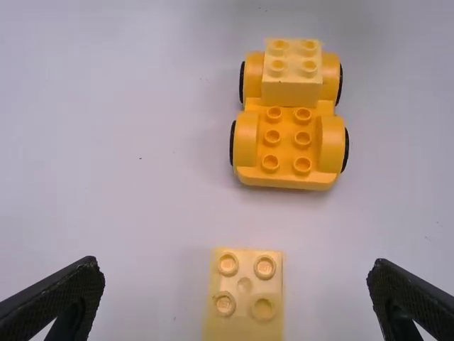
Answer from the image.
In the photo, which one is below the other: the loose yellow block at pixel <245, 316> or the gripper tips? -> the loose yellow block at pixel <245, 316>
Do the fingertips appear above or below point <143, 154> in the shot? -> below
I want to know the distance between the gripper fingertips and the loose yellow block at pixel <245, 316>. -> around 1.1 in
